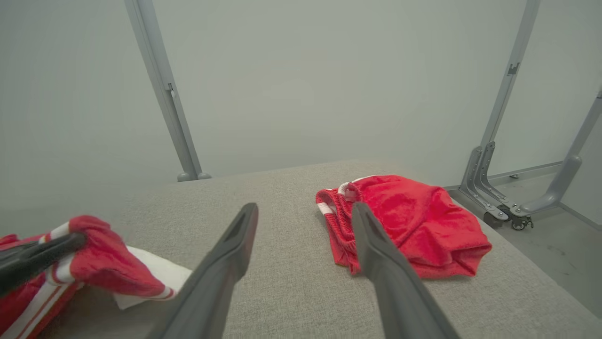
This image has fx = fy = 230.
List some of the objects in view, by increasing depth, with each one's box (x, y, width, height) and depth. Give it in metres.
1. gray metal partition frame: [125, 0, 86, 181], 0.518 m
2. gray metal partition frame: [459, 0, 143, 230], 0.873 m

